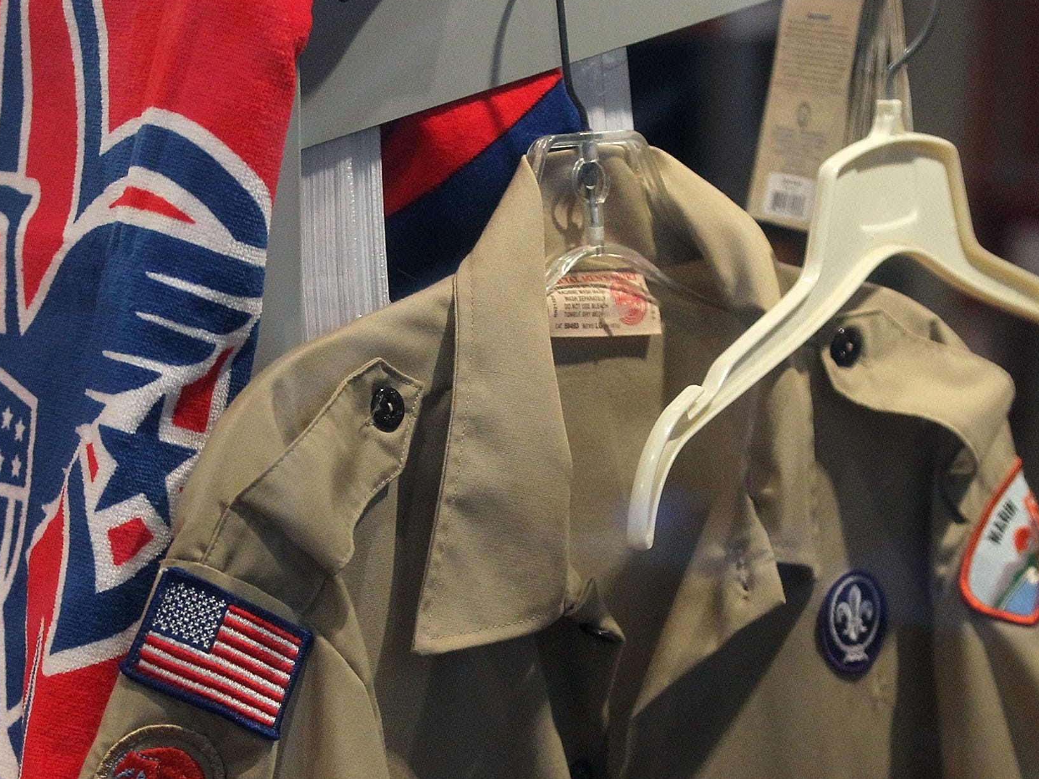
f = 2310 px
- What distance separates the paper hang tag near (823,85) from the shirt collar near (530,428)?
- about 246 millimetres
